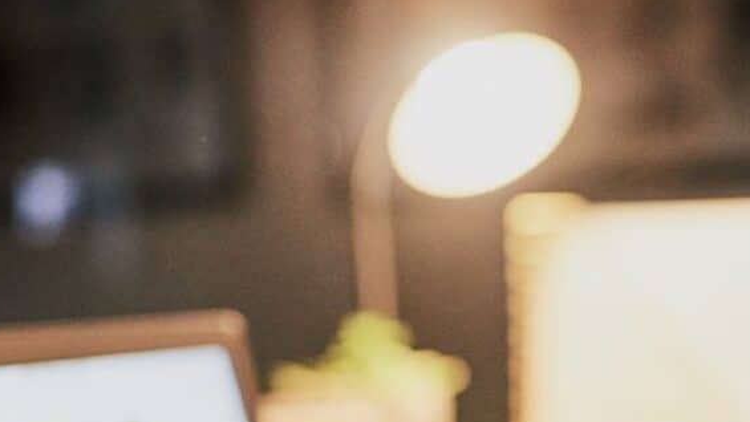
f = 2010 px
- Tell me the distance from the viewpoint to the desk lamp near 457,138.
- About 47.0 inches
